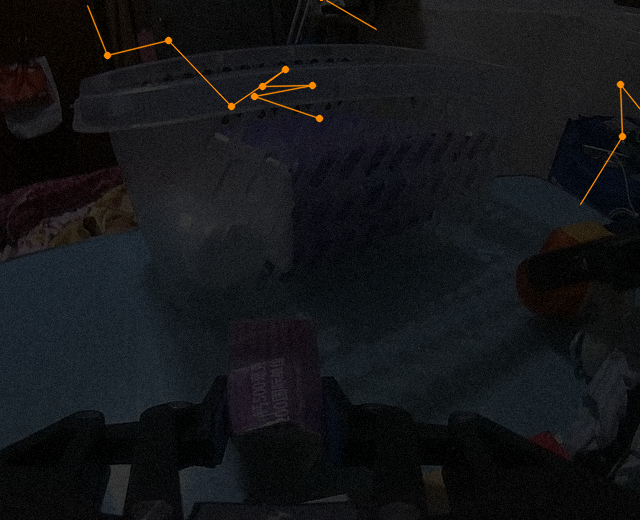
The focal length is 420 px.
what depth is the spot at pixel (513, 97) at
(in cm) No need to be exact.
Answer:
23 centimeters
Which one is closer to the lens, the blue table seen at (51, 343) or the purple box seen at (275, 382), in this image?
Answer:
The purple box
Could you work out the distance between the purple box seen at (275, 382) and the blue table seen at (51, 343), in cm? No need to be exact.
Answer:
16 centimeters
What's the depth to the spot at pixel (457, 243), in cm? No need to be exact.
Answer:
30 centimeters
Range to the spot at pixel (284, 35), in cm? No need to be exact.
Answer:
247 centimeters
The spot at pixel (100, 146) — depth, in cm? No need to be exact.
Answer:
205 centimeters
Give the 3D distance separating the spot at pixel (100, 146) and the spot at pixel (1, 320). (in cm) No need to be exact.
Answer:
220 centimeters
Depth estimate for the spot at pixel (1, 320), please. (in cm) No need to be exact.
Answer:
22 centimeters
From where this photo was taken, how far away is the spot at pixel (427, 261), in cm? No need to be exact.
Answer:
28 centimeters
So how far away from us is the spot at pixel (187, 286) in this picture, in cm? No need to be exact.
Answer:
21 centimeters
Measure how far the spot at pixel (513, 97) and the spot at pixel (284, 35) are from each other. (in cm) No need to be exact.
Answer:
265 centimeters
